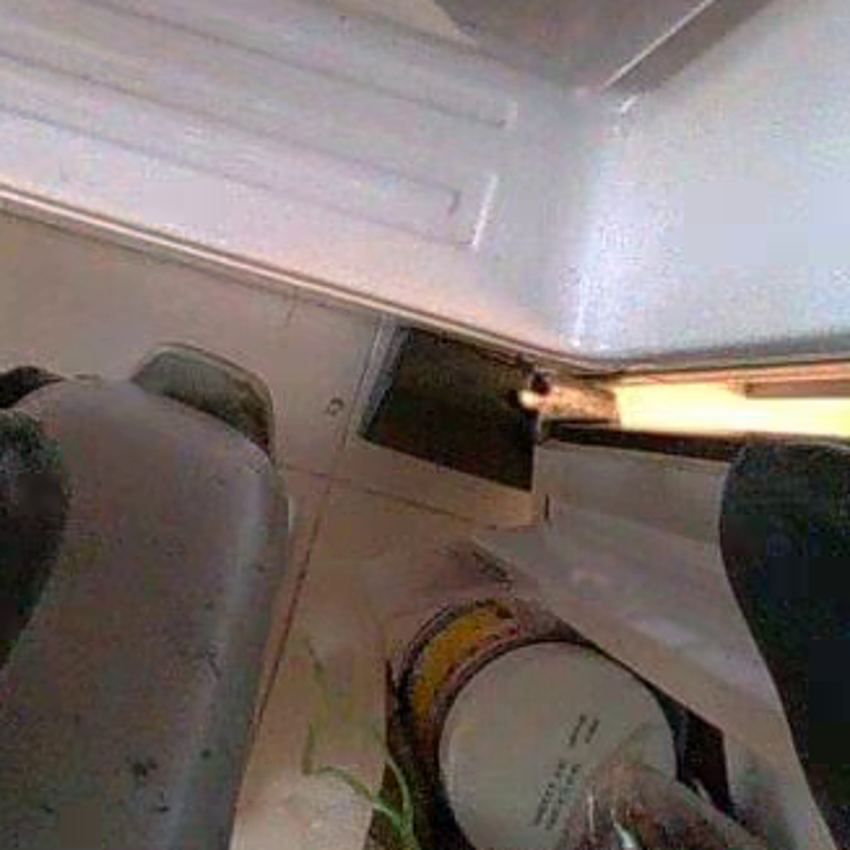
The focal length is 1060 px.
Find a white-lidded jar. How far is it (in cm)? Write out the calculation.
Position in the image: (528, 742)
Edge pixels: (487, 663), (581, 795)
Size in the image = sqrt((581 - 487)^2 + (795 - 663)^2) = 162 px
True size: about 7.1 cm
Depth = focal length * true size / size in the image = 1060 * 7.1 / 162 = 46.5 cm
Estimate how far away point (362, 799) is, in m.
0.613
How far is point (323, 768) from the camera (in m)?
0.612
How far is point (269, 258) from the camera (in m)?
0.476
